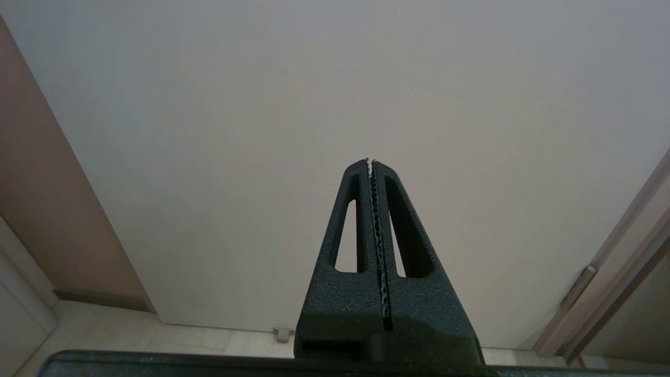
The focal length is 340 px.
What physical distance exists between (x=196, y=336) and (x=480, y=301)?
0.65m

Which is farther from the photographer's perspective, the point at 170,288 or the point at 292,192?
the point at 170,288

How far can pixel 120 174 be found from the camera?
593 millimetres

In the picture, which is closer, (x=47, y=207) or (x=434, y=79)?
(x=434, y=79)

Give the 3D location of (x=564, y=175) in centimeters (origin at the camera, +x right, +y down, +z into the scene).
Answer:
(34.3, -2.1, 50.5)

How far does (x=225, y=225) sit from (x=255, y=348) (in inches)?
13.35

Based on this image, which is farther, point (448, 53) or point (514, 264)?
point (514, 264)

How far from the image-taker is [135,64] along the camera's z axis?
471 millimetres

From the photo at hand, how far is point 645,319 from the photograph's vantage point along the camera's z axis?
2.130 feet

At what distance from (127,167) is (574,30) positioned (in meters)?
0.67

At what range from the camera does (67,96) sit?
1.697 ft

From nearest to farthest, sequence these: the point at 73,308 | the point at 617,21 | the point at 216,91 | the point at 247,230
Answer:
the point at 617,21 → the point at 216,91 → the point at 247,230 → the point at 73,308

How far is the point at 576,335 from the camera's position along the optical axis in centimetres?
74.6

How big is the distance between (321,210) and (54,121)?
47.8cm

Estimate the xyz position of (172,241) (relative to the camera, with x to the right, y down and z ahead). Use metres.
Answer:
(-0.322, 0.104, 0.673)

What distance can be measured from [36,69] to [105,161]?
157 millimetres

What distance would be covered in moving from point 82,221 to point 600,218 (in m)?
0.98

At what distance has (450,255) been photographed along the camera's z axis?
635mm

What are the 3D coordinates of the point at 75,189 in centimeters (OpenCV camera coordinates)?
(-51.0, 0.2, 66.6)

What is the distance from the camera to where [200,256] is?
68.9 cm

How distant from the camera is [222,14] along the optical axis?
41.8 centimetres

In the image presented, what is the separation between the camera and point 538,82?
42.4 cm

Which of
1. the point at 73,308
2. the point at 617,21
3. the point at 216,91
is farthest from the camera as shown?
the point at 73,308
